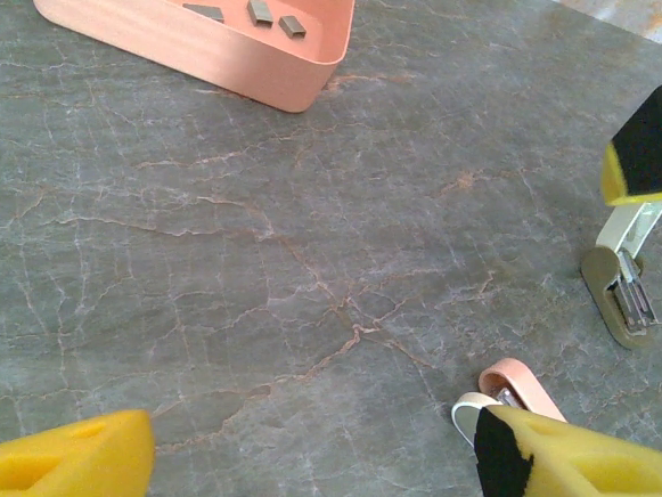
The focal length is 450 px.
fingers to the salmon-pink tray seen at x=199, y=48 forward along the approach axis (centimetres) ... 20.4
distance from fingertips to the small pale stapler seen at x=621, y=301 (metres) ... 0.277
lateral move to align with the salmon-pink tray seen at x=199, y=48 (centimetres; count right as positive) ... -6.4
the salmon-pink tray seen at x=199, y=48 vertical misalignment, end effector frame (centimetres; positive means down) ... -7.3
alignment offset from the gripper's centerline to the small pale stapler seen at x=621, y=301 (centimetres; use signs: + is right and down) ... 19.8, 7.3
